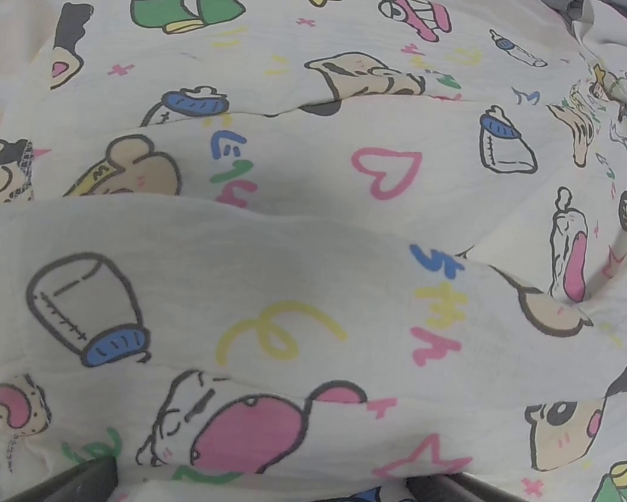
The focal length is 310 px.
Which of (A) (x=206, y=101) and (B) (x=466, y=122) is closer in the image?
(A) (x=206, y=101)

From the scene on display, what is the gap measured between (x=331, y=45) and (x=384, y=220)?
0.087 metres

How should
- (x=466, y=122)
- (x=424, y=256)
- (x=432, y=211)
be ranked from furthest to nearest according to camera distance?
(x=466, y=122) > (x=432, y=211) > (x=424, y=256)

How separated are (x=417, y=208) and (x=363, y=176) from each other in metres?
0.019

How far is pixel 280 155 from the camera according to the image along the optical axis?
0.090 metres

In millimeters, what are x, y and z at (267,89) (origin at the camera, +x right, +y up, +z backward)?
(-14, 56, -103)

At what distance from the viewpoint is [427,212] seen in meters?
0.095

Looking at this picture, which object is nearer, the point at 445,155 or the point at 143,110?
the point at 143,110

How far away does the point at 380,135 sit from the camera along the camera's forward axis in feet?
0.337

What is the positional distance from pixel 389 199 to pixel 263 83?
0.059 meters

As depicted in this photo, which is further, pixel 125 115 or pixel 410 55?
pixel 410 55

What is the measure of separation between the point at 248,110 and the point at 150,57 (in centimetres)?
4.8

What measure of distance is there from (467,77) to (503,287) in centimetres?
11.1

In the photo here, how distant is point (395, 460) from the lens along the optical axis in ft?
0.227

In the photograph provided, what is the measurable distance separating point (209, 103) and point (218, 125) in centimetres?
1.0

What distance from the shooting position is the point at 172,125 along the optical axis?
0.285ft

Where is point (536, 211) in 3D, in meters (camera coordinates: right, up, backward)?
(0.091, 0.019, -0.117)

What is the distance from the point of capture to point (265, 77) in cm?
10.6

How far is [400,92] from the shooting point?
11.7cm

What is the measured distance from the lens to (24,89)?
0.290ft

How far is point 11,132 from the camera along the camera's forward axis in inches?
2.90

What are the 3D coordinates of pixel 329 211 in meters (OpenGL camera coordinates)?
(0.004, 0.011, -0.087)

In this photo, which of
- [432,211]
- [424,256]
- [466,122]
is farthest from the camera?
[466,122]
